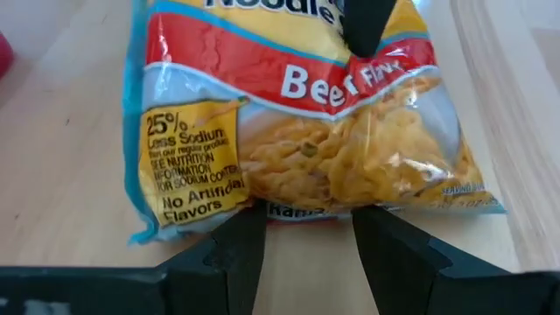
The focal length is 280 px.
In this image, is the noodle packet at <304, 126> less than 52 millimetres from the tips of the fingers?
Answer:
Yes
